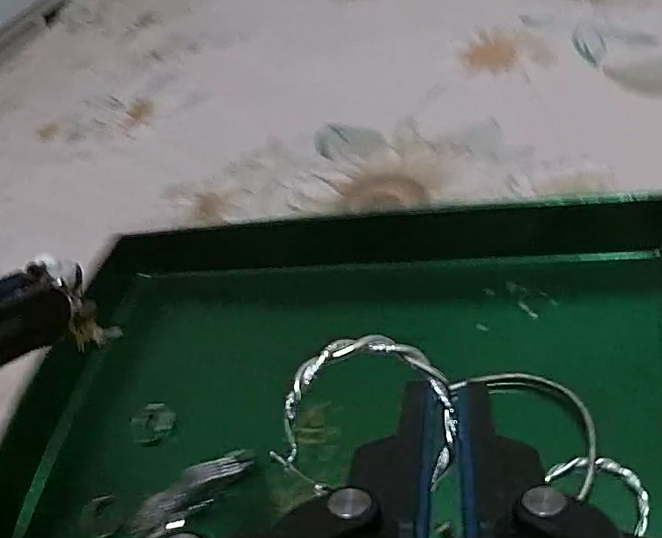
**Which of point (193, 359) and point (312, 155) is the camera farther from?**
point (312, 155)

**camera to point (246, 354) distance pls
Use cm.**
24.9

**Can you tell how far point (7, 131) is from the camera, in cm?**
74.1

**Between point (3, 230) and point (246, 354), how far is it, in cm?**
35.7

